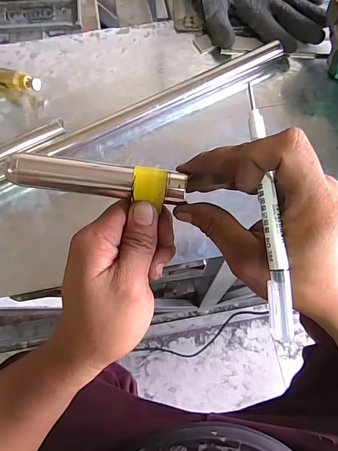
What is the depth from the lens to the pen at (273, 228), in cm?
22.0
